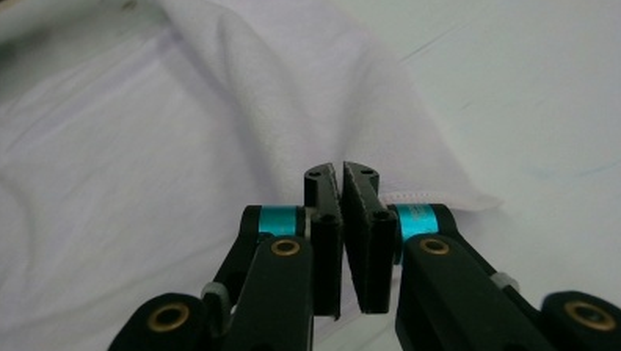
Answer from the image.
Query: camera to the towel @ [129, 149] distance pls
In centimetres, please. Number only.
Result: 25.1
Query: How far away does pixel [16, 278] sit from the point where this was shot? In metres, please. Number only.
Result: 0.208
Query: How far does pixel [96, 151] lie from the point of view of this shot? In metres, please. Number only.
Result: 0.258
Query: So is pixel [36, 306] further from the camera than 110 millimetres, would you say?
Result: yes
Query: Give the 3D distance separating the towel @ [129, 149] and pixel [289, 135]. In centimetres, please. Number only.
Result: 13.3
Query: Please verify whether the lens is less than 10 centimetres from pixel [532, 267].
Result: no
